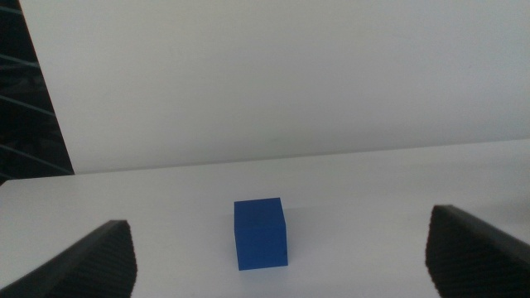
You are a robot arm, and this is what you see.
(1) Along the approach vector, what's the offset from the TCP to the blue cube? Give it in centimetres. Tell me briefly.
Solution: Still 20.2 cm.
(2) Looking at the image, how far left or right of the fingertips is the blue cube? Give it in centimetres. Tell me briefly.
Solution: From here, 0.7 cm to the left.
